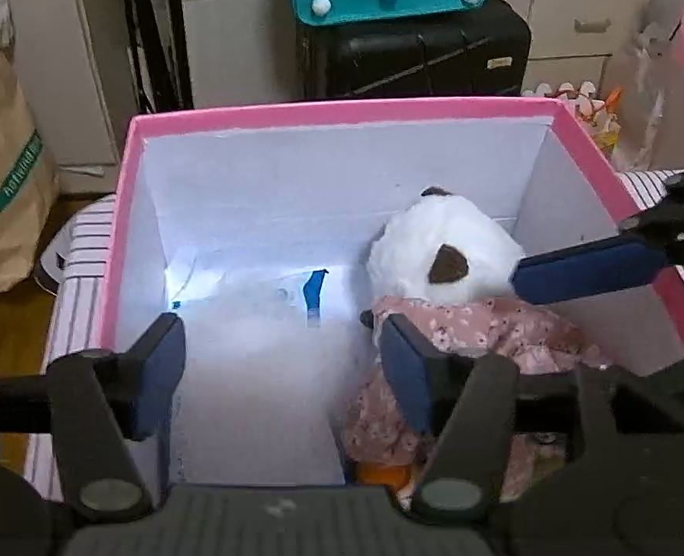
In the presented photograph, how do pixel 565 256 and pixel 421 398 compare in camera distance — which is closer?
pixel 421 398

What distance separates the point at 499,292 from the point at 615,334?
5.6 cm

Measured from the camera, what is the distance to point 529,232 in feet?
0.971

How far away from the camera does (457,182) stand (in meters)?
0.279

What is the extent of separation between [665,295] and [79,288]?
286 mm

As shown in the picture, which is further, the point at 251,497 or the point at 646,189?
the point at 646,189

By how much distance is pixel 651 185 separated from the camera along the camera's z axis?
0.389 meters

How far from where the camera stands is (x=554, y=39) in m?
1.086

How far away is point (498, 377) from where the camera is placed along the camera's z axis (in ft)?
0.332

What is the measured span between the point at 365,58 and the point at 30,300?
0.792m

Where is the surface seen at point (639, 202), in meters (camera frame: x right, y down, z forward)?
(0.214, -0.046, 0.376)

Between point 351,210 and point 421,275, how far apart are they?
58 mm

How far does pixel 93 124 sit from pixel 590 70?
1095 millimetres

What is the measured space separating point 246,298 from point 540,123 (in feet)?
0.552

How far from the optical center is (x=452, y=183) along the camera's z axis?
0.279m

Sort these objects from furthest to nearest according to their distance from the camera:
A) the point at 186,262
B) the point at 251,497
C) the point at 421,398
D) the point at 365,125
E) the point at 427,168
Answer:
the point at 186,262
the point at 427,168
the point at 365,125
the point at 421,398
the point at 251,497

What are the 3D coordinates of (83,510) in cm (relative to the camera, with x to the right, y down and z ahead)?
(-2.7, 2.7, 5.6)

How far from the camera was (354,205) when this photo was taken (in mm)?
282

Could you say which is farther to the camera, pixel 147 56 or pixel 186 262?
pixel 147 56

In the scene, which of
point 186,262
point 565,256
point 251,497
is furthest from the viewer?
point 186,262

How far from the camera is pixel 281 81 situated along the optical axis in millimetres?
993

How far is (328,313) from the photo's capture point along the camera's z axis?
11.58 inches

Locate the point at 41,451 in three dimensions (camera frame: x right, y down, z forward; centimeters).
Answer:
(-13.7, 8.6, 23.9)
